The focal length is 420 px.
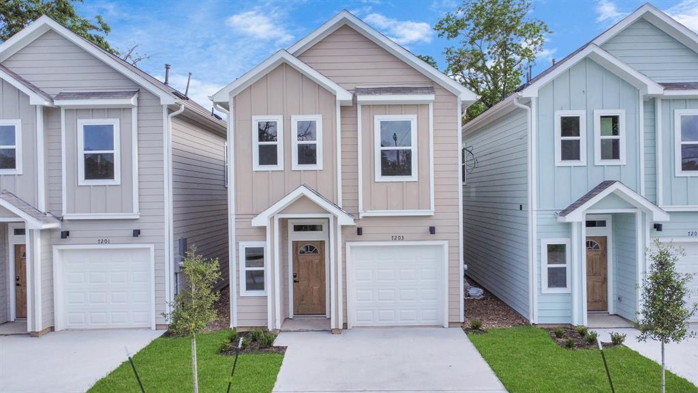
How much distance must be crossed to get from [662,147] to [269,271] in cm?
1028

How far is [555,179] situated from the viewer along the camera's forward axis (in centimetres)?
1053

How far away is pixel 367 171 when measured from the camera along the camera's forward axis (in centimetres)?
1056

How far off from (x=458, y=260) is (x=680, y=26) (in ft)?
27.1

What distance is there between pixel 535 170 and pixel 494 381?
541cm

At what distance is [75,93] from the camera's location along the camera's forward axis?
10688 millimetres

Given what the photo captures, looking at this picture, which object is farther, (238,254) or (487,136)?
(487,136)

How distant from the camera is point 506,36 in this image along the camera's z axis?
78.1ft

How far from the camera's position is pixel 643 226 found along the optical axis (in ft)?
34.0

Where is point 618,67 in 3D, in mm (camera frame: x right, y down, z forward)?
(6514, -3121, 10234)

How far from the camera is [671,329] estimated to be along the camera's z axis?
6066 millimetres

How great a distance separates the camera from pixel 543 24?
2378 cm

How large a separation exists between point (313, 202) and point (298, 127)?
1956 mm

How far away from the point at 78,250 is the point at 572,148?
41.7 ft

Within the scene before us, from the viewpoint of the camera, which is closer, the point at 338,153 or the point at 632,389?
the point at 632,389

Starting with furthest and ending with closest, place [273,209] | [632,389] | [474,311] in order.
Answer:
1. [474,311]
2. [273,209]
3. [632,389]

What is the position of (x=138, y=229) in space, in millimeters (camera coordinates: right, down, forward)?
(-5308, 832, 10656)

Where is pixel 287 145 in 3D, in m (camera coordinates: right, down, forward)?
(-1.52, -1.25, 10.46)

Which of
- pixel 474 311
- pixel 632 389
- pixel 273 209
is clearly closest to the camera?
pixel 632 389

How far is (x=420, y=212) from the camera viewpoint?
1050cm

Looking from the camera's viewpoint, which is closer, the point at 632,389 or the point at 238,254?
the point at 632,389

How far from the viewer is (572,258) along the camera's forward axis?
1038cm

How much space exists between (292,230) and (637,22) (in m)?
10.7
